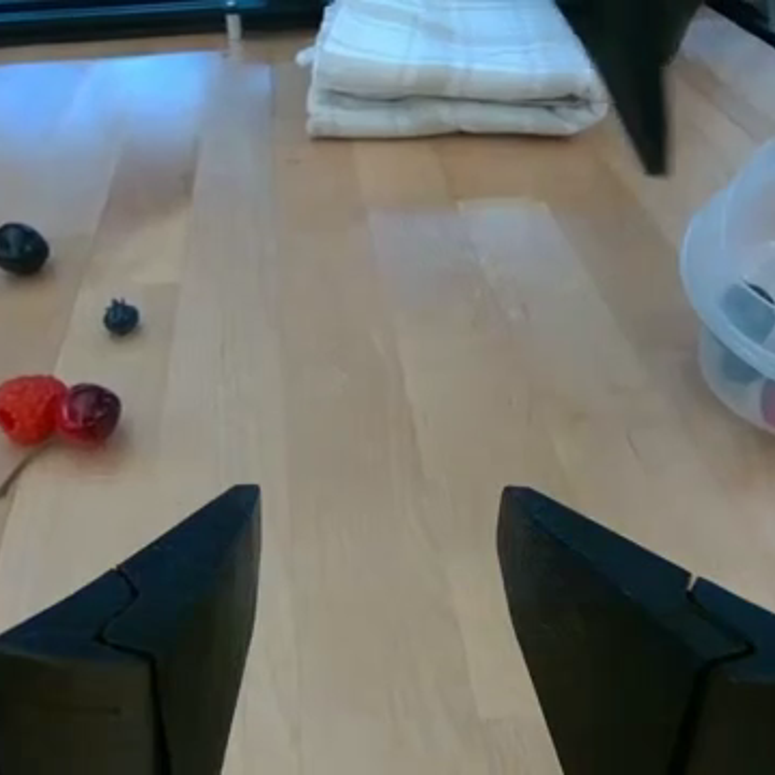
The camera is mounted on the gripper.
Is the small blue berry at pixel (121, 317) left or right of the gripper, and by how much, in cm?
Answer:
9.4 left
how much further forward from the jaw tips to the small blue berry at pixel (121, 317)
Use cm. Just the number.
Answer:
18.9
